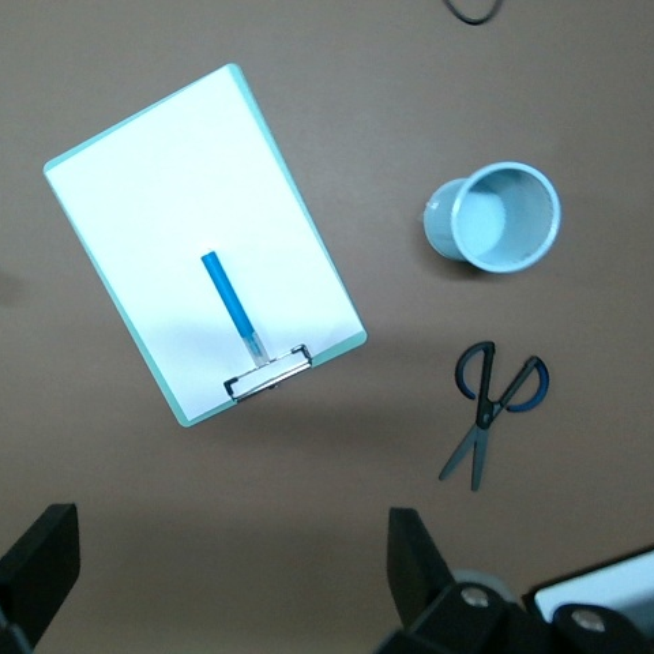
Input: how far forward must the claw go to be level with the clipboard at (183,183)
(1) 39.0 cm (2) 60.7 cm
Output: (1)
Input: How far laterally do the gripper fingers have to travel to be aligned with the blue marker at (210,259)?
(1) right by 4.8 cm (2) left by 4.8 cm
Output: (2)
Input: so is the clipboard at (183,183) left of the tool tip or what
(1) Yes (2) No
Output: (1)
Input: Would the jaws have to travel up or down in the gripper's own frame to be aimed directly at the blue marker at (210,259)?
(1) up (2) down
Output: (1)
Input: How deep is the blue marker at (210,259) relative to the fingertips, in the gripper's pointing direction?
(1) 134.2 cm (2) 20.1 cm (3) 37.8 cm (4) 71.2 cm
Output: (3)
